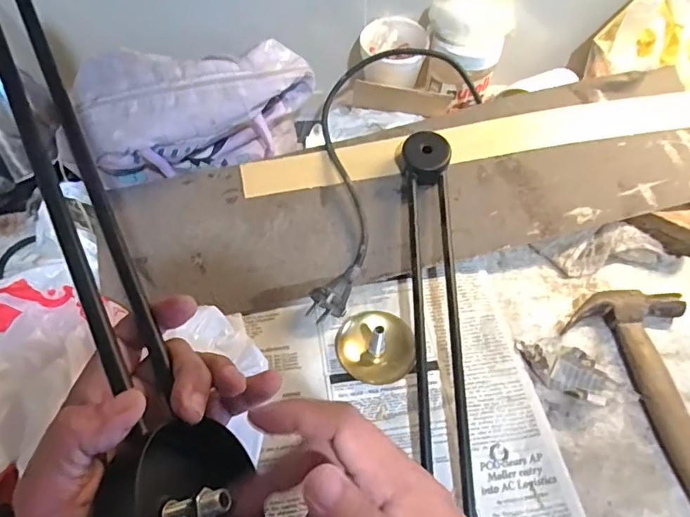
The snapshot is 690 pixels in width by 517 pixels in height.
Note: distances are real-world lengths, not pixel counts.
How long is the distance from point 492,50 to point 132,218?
42.5 centimetres

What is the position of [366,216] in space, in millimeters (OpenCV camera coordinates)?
(21, -42, 492)

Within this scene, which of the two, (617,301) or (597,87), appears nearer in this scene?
(617,301)

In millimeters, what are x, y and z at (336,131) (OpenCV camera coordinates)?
(-10, -153, 604)

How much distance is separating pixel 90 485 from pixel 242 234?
0.31 meters

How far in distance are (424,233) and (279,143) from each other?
0.638ft

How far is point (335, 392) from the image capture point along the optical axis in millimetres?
422

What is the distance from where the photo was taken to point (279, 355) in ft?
1.45

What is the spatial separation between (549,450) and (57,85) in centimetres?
42.9

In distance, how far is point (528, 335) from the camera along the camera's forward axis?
1.518 feet

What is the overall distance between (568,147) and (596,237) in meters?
0.10

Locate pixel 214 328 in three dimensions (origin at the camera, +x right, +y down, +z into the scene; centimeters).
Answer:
(-11.0, 5.9, 42.4)

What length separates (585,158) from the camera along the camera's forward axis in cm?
51.4

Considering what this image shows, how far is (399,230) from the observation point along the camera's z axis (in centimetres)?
49.5

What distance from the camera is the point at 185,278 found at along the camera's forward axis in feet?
1.55

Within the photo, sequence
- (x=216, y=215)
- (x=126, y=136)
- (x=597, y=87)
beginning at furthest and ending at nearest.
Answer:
(x=597, y=87), (x=216, y=215), (x=126, y=136)

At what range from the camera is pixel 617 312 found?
458mm

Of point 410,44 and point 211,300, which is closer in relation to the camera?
point 211,300

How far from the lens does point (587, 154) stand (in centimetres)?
51.5

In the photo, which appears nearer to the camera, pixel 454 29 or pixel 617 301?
pixel 617 301

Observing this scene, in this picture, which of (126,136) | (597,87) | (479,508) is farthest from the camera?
(597,87)

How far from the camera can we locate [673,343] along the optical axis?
0.46m

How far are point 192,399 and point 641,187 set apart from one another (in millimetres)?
475
